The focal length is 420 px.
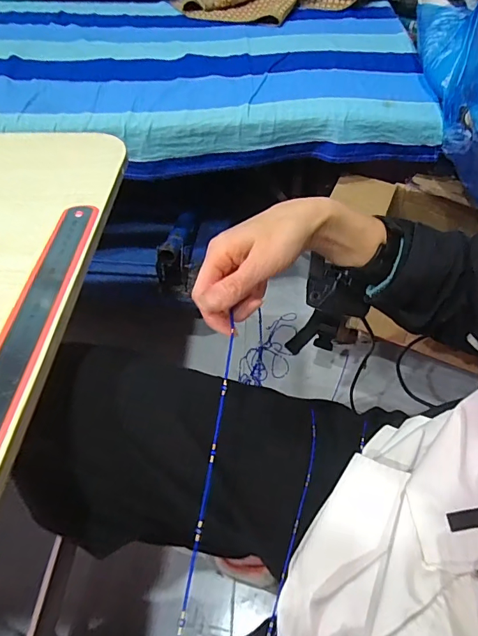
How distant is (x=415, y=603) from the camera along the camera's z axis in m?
0.288

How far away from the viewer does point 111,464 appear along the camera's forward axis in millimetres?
388

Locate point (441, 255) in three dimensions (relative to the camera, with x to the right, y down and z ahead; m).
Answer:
(0.179, -0.056, 0.340)

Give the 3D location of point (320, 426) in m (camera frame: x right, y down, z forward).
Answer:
(0.085, 0.106, 0.432)

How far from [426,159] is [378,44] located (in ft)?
0.861

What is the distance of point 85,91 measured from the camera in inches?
25.73

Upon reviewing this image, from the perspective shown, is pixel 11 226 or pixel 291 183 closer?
pixel 11 226

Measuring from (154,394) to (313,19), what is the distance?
0.795 metres

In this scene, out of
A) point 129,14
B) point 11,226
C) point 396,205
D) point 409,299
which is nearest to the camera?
point 409,299

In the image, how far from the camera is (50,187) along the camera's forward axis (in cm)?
45.9

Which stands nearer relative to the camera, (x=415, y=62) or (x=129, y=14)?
(x=415, y=62)

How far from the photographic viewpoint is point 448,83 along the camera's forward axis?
1.831ft

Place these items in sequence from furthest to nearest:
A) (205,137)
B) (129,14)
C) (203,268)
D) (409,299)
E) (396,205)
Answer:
(129,14)
(396,205)
(205,137)
(409,299)
(203,268)

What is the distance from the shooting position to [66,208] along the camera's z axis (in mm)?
432

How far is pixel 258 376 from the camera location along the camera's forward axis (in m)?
0.857

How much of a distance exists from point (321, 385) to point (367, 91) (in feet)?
1.805

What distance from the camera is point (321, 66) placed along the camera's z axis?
25.05 inches

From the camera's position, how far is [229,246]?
30.5cm

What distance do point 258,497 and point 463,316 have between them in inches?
9.90

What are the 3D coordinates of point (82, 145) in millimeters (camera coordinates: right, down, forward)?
(-185, -210, 502)

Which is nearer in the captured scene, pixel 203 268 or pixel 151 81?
pixel 203 268

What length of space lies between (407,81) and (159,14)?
56.2 cm

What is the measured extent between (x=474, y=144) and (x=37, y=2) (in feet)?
3.098
